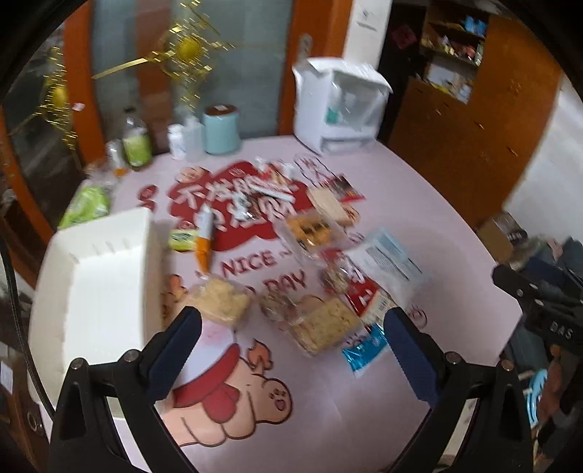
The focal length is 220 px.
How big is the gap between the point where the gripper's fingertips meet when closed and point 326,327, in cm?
18.2

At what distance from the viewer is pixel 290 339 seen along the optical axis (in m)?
0.302

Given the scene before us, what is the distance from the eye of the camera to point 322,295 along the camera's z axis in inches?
13.90

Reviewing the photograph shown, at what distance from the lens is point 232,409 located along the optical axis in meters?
0.228

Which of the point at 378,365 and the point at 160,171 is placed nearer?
the point at 378,365

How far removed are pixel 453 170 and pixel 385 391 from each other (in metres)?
2.021

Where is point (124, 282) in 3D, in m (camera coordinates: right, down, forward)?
(-0.292, 0.063, 0.314)

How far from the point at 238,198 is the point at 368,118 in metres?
0.485

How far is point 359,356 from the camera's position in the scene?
27.9 cm

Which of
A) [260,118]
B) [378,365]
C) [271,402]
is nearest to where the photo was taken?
[271,402]

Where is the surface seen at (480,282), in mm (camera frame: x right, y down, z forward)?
(477, 91, 405)

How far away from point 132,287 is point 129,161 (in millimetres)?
408

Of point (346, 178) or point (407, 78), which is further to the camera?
point (407, 78)

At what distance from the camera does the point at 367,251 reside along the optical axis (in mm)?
384

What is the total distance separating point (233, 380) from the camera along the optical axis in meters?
0.253

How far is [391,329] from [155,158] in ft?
2.447

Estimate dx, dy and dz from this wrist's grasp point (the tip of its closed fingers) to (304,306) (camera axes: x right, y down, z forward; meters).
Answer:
(0.023, 0.057, 0.207)

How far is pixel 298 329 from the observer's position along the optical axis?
0.944 ft

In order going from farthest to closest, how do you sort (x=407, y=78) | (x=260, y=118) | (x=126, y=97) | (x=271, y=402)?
(x=407, y=78)
(x=260, y=118)
(x=126, y=97)
(x=271, y=402)

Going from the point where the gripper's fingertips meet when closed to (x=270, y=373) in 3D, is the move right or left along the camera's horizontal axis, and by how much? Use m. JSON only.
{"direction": "left", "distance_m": 0.026}

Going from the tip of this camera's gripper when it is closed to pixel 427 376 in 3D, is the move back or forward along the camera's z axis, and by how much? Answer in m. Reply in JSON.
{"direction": "back", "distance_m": 0.069}

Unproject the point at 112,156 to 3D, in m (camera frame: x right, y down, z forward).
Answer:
(-0.497, -0.252, 0.444)

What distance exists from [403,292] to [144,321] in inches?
14.89

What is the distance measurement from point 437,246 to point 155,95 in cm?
87.6

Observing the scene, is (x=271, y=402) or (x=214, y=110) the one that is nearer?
(x=271, y=402)

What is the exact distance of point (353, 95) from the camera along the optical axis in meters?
0.524

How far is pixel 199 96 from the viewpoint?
0.526 metres
